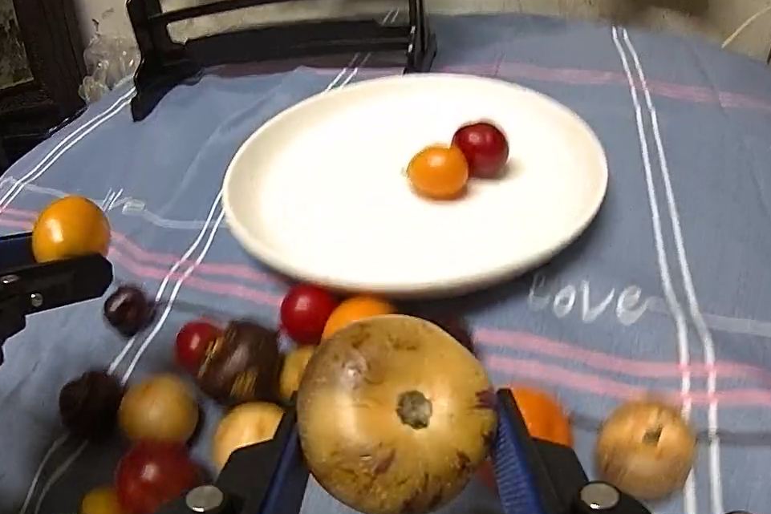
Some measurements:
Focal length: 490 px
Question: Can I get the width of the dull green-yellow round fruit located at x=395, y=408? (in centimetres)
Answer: Around 4.1 centimetres

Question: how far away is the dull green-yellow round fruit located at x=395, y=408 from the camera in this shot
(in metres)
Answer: Around 0.094 metres

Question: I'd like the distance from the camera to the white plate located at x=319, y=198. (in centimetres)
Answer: Around 33.4 centimetres

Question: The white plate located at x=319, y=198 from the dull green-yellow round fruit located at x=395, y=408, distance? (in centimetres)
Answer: Around 26.0 centimetres

